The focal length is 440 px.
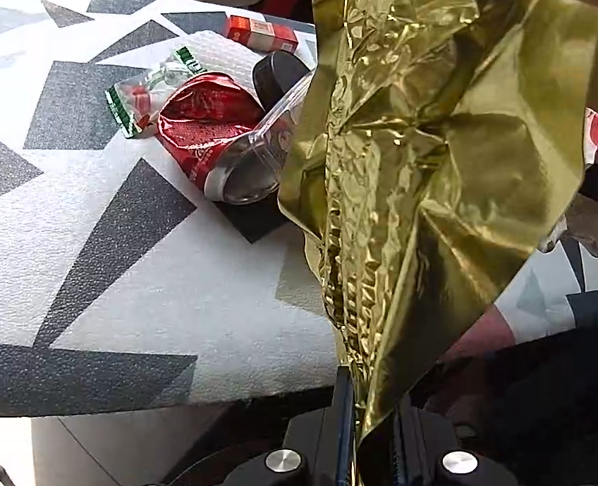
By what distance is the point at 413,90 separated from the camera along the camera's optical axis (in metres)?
0.08

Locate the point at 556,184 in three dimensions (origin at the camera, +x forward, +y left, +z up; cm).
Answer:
(5.6, -3.8, 0.9)

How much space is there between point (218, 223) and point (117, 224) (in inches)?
2.58

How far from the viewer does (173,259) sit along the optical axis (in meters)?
0.24

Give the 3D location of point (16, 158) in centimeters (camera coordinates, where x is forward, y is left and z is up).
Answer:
(25.3, 20.0, 6.0)

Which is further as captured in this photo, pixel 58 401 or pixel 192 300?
pixel 192 300

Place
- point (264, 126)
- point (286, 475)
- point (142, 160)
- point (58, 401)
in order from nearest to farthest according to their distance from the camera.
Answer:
point (286, 475) → point (58, 401) → point (264, 126) → point (142, 160)

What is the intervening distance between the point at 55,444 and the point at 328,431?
2.167 ft

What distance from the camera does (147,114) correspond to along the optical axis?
1.027ft

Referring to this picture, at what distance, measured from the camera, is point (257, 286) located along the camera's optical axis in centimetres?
25.1

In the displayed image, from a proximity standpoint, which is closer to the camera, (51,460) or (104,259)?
(104,259)

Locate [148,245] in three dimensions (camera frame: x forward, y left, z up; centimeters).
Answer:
(24.5, 8.9, -0.1)

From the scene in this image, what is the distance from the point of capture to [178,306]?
8.83 inches

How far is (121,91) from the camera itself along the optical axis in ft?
1.06

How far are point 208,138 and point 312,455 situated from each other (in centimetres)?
23.8

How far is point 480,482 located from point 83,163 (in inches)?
11.48

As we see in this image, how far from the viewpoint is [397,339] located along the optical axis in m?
0.08

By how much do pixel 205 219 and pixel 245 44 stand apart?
31.0cm

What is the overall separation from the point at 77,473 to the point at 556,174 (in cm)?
70.5

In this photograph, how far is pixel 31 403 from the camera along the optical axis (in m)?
0.17

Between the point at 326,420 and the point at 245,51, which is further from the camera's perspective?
the point at 245,51

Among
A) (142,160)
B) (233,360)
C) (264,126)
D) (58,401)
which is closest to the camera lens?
(58,401)

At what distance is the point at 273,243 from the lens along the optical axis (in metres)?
0.28
